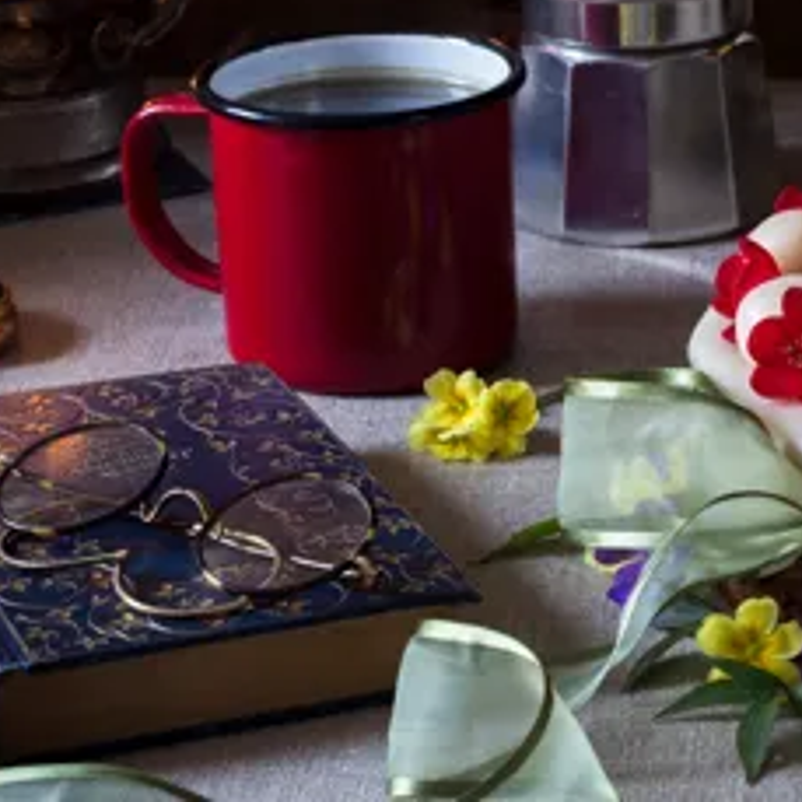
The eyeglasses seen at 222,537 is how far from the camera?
1.18m.
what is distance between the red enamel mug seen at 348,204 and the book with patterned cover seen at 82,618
0.19m.
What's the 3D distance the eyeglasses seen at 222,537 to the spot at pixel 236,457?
0.06m.
